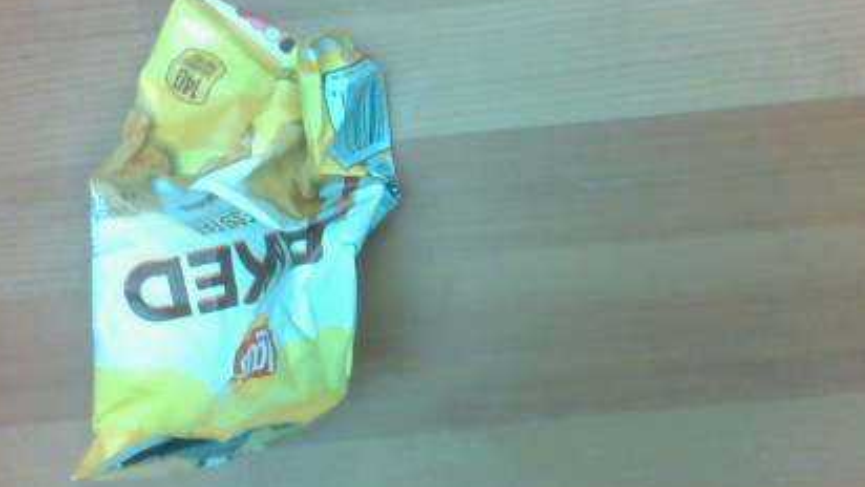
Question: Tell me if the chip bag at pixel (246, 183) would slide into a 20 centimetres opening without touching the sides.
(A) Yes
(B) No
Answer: (A)

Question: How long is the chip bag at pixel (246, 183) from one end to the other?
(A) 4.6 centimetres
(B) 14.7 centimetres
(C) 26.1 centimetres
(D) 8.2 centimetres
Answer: (B)

